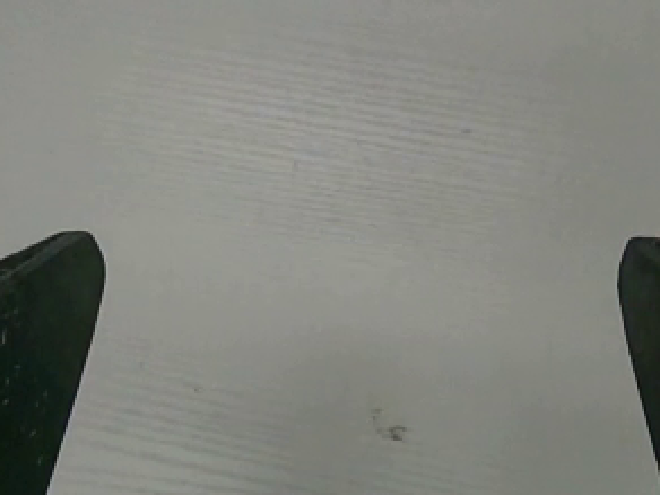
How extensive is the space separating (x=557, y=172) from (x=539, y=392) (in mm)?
93

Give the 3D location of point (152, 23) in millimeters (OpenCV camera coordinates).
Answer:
(-76, -96, 377)

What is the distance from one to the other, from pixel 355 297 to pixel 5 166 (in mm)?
156

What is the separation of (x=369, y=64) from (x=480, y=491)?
185 millimetres

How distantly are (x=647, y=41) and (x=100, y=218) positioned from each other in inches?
9.79

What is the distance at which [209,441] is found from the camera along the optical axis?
0.374m

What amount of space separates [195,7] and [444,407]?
20.0 centimetres

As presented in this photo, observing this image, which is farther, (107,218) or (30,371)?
(107,218)

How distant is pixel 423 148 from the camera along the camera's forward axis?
37.6cm

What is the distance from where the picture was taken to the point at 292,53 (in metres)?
0.377

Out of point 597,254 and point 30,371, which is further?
point 597,254

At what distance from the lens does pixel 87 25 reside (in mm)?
377

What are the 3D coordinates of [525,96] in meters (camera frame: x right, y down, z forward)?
(0.085, -0.066, 0.376)

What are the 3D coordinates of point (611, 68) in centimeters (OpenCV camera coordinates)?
(12.4, -7.9, 37.6)

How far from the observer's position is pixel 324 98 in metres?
0.376

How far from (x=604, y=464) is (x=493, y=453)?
0.047m

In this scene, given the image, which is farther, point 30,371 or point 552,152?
point 552,152

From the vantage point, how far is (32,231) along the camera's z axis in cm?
37.5

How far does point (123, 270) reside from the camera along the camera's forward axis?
375 millimetres

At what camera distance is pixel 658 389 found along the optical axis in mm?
129

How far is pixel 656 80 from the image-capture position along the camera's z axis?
376 millimetres
